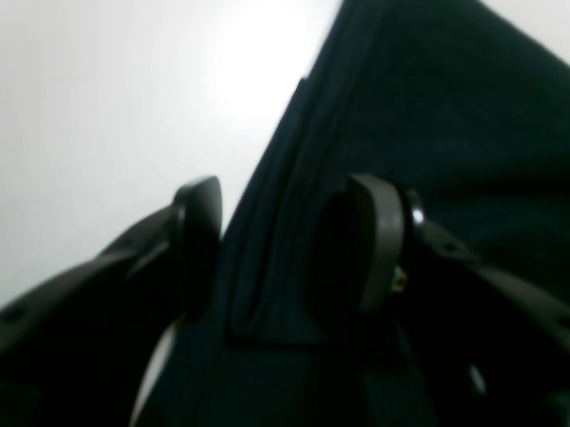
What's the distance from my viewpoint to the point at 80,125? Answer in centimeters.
11.6 cm
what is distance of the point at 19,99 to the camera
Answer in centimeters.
11.3 cm
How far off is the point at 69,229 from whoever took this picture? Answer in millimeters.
114 mm
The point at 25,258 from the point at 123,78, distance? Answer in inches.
2.8 in
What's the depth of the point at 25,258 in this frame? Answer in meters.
0.110 m
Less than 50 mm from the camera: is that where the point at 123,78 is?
No
